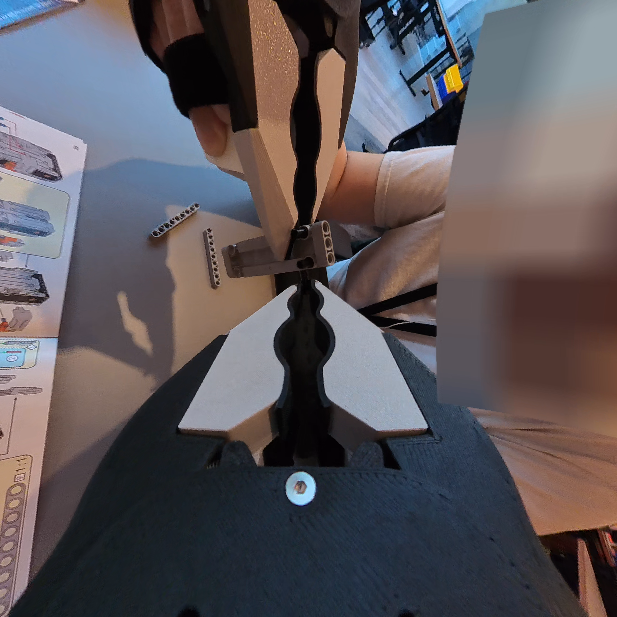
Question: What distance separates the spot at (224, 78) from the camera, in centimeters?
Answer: 10.5 cm

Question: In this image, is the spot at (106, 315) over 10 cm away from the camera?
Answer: yes

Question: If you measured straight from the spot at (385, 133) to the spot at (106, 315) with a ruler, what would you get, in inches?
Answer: 143.5 in

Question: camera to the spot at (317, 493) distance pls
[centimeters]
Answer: 5.0 cm

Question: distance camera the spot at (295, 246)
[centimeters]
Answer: 14.6 cm

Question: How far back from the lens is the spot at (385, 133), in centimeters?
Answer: 303.6 cm

